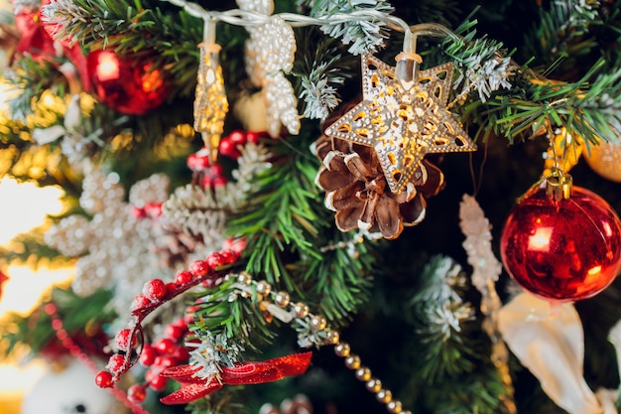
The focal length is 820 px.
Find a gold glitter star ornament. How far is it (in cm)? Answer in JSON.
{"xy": [403, 118], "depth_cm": 40.0}
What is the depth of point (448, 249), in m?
0.56
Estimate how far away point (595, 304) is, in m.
0.54
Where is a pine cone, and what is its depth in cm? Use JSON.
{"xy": [371, 189], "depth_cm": 42.5}
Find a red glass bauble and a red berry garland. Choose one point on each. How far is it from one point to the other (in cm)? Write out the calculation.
Red glass bauble: pixel (125, 82), depth ≈ 49.2 cm
Red berry garland: pixel (173, 332), depth ≈ 47.1 cm
Gap across the image ≈ 14.9 cm
Depth gap = 49.2 − 47.1 = 2.1 cm
Distance = √(gap across the image² + depth gap²) = √(14.9² + 2.1²) = 15.0 cm
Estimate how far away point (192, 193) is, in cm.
49.4
